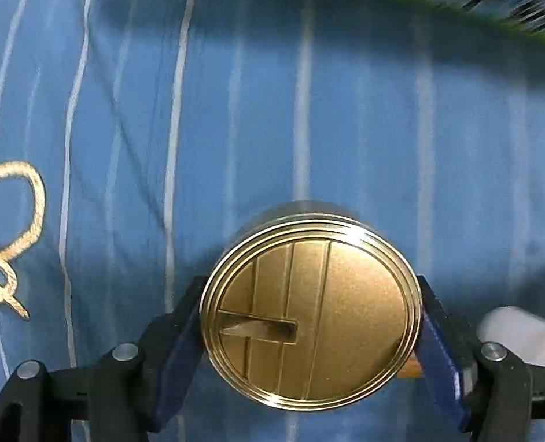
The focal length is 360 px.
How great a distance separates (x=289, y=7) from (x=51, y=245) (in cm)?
17.3

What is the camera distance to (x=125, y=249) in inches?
6.36

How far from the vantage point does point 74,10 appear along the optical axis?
15.2cm

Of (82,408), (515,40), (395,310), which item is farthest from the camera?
(515,40)

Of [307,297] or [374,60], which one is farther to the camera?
[374,60]

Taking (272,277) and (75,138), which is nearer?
(272,277)

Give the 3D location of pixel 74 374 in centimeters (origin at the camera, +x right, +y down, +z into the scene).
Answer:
(-5.2, 4.1, 7.6)

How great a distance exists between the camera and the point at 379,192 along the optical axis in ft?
0.522

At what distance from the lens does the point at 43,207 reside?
0.160 meters

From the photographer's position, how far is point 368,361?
0.095m

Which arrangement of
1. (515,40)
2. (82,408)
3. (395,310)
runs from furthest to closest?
(515,40) → (395,310) → (82,408)

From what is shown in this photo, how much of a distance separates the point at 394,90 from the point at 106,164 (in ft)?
0.477

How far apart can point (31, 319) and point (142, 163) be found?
11.5 cm

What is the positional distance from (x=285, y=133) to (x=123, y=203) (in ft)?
0.276

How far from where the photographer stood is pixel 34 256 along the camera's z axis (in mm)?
162

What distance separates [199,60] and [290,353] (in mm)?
135

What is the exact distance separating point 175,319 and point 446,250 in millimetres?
132

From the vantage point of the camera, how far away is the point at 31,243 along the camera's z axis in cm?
16.2

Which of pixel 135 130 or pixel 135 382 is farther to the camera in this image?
pixel 135 130

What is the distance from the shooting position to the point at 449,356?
74 millimetres

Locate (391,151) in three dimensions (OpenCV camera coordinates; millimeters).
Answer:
(56, -32, 158)

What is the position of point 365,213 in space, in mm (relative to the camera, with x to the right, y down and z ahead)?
(43, -3, 160)

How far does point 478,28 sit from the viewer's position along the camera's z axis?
0.500 ft
